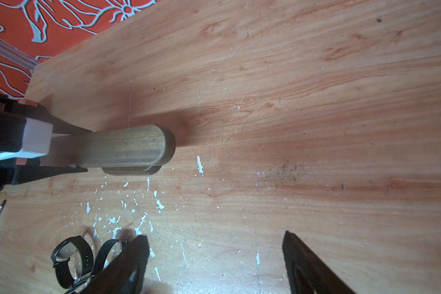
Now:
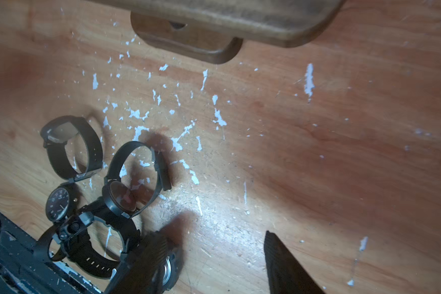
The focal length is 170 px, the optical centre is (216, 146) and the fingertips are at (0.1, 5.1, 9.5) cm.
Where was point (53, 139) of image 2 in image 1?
[60, 260]
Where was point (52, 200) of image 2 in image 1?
out of view
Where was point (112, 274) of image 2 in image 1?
out of view
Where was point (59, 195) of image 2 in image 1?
out of view
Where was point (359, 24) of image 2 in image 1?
[214, 129]
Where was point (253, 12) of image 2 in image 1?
[141, 159]
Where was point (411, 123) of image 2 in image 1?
[253, 170]
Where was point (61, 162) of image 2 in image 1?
[65, 276]
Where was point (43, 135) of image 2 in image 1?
[52, 258]
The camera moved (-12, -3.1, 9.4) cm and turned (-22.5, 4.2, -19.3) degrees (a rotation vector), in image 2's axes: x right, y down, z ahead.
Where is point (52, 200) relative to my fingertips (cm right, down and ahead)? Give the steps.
Match in image 1: out of view, so can't triangulate
Estimated depth ≈ 22.1 cm
Right of the camera ≈ -21.4 cm
Down from the camera ≈ 6.6 cm
From the fingertips = (right, down, depth) − fingertips = (-21.4, 6.6, 22.1) − (0.1, 5.1, 9.5) = (-21.5, 1.5, 12.6) cm
Between the fingers? no
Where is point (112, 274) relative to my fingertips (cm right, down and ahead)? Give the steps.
Match in image 1: out of view, so can't triangulate
Estimated depth ≈ 17.9 cm
Right of the camera ≈ -10.9 cm
Down from the camera ≈ 12.6 cm
From the fingertips = (right, down, depth) − fingertips = (-10.9, 12.6, 17.9) − (0.1, 5.1, 9.5) = (-11.0, 7.5, 8.4) cm
Between the fingers? no
